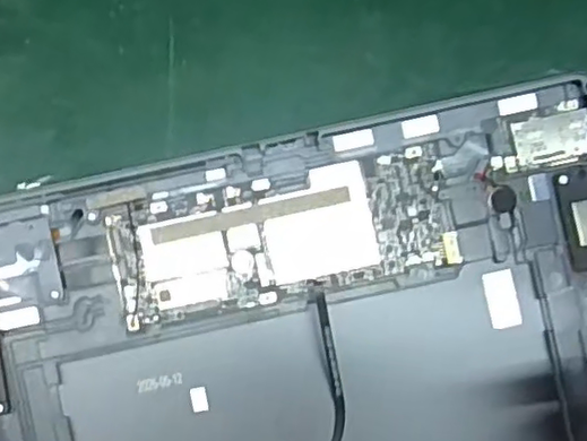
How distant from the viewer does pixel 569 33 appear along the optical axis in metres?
0.304

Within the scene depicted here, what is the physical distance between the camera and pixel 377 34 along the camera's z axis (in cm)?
29.7

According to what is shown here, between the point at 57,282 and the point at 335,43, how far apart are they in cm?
14.6

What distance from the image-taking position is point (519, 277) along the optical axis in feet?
0.864

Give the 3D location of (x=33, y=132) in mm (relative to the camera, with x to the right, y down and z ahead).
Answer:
(-107, -35, 282)

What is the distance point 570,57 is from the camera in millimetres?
302

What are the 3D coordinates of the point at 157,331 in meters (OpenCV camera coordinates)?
(-0.050, 0.041, 0.247)

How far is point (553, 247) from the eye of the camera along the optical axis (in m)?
0.265

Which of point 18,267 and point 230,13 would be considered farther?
point 230,13

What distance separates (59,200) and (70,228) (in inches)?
0.44

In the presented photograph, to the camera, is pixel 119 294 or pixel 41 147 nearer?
pixel 119 294

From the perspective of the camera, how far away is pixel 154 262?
0.250 m

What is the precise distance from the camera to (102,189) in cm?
25.2

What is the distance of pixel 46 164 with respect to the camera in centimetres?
28.1

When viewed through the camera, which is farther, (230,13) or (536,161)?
(230,13)

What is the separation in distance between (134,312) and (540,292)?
149 millimetres

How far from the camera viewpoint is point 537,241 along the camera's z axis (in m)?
0.265

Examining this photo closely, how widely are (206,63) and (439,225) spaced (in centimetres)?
11.4

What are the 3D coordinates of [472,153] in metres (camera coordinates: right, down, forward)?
(0.064, -0.023, 0.266)

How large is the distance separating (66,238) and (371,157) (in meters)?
0.116

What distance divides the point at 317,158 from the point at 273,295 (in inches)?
2.08
